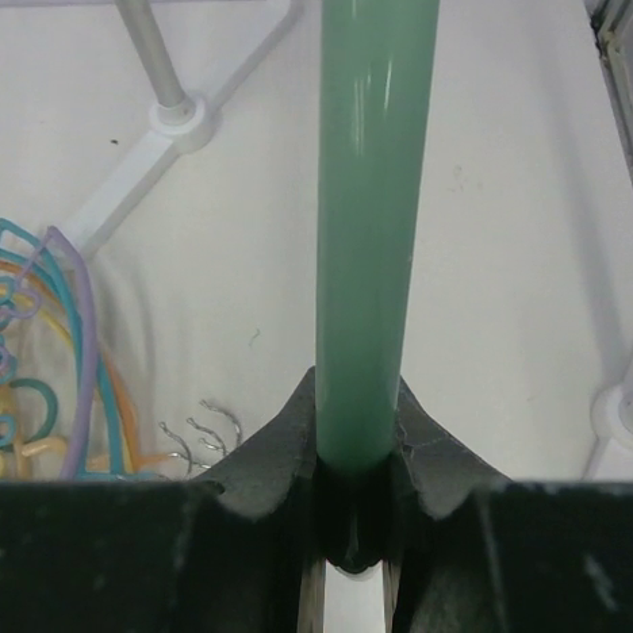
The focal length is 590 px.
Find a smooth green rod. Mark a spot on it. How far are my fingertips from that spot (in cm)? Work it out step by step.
Where the fingertips would meet: pixel (353, 376), depth ≈ 15.0 cm
Smooth green rod: pixel (380, 16), depth ≈ 6.4 cm
Forward = object depth - fingertip depth = 6.4 - 15.0 = -8.6 cm
Right of the fingertips ≈ 0.4 cm
Down from the fingertips ≈ -4.9 cm
Distance = √(forward² + right² + down²) = √((-8.6)² + 0.4² + (-4.9)²) = 9.9 cm
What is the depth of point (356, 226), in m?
0.07
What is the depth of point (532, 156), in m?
0.57
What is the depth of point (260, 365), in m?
0.49
